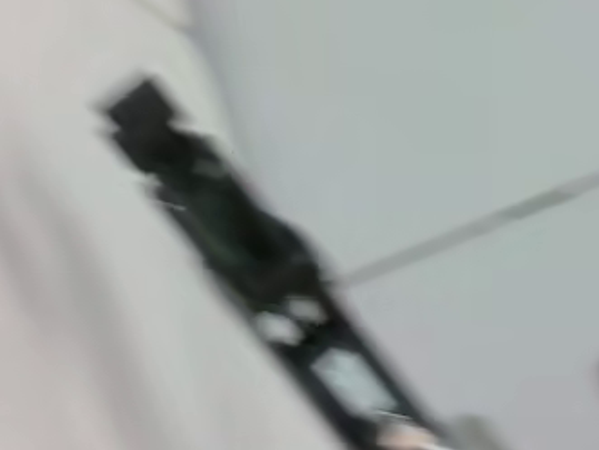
The camera is separated from the spot at pixel (522, 288) by 65.9 cm.
The camera depth at the spot at pixel (270, 427) is 61.4 cm.
The z-distance from the camera to the spot at pixel (532, 389) is 65.2 cm.
The spot at pixel (225, 127) lies at a distance from the spot at pixel (532, 389) of about 25.1 cm.
In this image, the depth of the spot at pixel (225, 127) is roughly 70.5 cm.
The spot at pixel (237, 71) lies at roughly 70.4 cm from the camera.
From the lens, the spot at pixel (404, 13) is about 68.1 cm away.
